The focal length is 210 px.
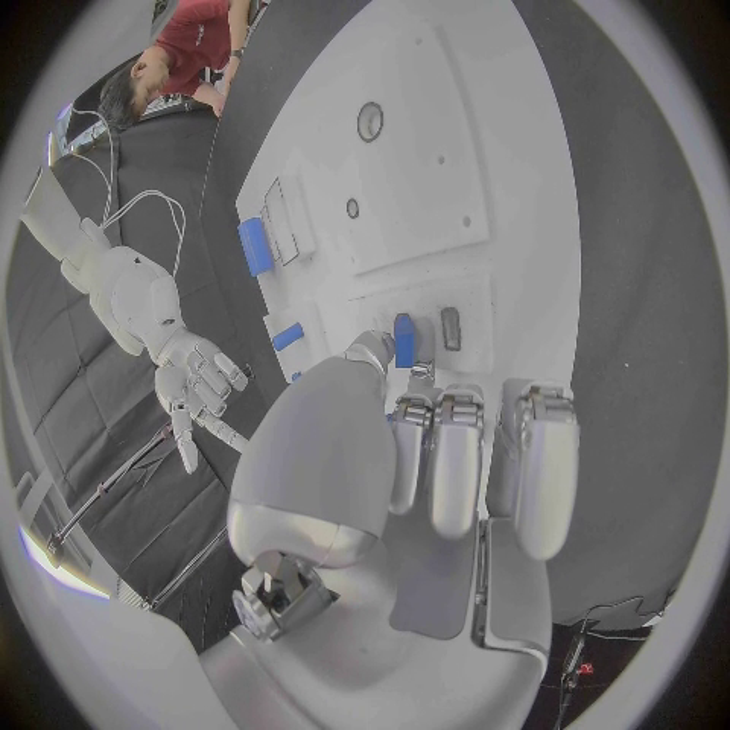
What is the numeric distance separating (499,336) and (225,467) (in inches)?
48.65

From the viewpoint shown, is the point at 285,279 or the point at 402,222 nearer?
the point at 402,222

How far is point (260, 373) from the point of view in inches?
20.93

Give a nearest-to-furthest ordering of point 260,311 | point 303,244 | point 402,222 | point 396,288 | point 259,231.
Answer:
point 402,222 → point 396,288 → point 303,244 → point 259,231 → point 260,311

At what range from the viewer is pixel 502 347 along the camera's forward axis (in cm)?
11.6

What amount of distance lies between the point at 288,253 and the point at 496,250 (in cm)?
18.3

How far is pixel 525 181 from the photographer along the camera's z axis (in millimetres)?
72

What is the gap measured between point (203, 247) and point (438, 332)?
1173 mm

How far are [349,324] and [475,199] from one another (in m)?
0.142

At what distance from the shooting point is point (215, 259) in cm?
49.5

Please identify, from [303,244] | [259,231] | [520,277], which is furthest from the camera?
[259,231]

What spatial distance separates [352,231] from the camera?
0.146 m

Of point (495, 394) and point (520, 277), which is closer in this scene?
point (520, 277)

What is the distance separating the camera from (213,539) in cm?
80.9

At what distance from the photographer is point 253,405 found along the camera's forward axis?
3.388ft

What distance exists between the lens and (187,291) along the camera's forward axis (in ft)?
2.438

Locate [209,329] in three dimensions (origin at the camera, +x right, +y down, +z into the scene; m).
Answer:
(-0.812, -0.146, 0.858)

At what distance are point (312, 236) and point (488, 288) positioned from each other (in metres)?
0.161

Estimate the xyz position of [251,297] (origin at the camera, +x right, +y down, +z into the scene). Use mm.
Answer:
(-239, -111, 372)

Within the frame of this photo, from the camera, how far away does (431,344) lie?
0.468ft

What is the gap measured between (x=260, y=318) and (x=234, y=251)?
13.6cm

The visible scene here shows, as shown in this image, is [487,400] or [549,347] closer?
[549,347]

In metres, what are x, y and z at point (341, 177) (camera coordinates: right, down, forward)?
(-0.021, -0.114, 0.131)
